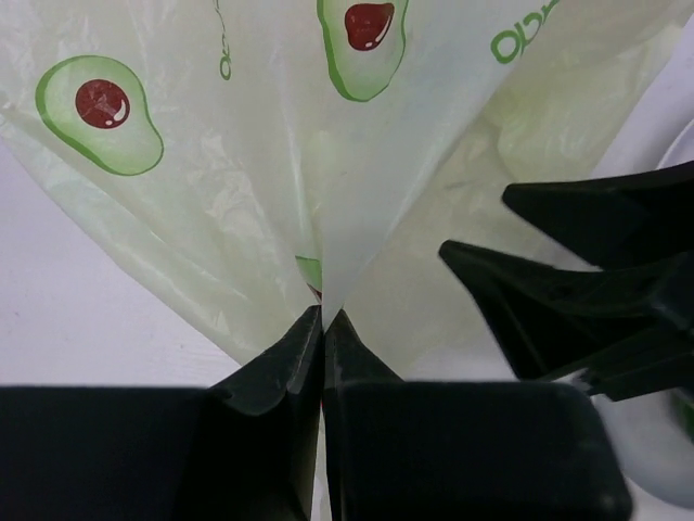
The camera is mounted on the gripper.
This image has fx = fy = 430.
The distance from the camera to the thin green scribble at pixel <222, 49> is thirty-one centimetres.
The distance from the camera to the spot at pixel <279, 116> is thirty centimetres.
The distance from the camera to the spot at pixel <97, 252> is thirty-one centimetres.
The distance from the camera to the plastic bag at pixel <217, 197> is thirty-one centimetres.
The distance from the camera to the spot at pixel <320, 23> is thirty centimetres.
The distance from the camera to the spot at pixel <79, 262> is thirty-one centimetres.
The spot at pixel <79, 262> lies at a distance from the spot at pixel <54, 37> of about sixteen centimetres.
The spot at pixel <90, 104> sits thirty-two centimetres from the camera.
